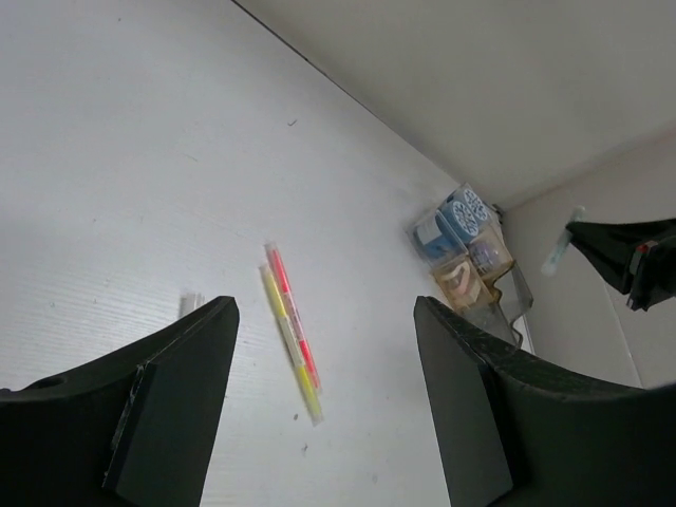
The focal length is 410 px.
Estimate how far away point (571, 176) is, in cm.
87.1
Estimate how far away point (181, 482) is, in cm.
9.6
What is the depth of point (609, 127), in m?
0.746
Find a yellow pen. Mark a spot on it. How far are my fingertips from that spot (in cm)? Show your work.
Where the fingertips would meet: at (324, 304), depth ~ 14.9 cm
Yellow pen: at (270, 285), depth ~ 38.7 cm
Ahead = object depth - fingertip depth = 38.7 - 14.9 = 23.8 cm
Right of the fingertips ~ -6.0 cm
Down from the fingertips ~ 0.8 cm
Distance = sqrt(ahead**2 + right**2 + down**2) = sqrt(23.8**2 + (-6.0)**2 + 0.8**2) = 24.6 cm
